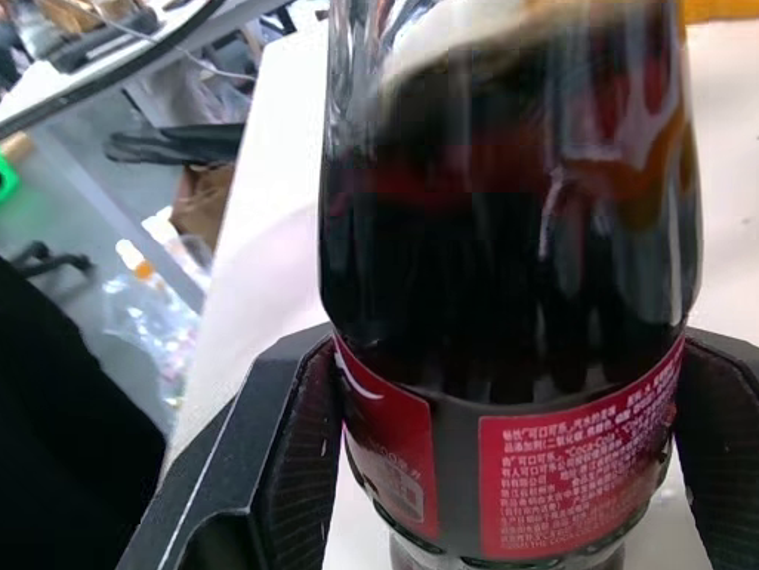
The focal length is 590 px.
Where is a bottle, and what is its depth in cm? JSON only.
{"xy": [551, 363], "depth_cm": 6.1}
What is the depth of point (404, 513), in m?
0.080
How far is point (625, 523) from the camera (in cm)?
7.8
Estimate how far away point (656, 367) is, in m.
0.069
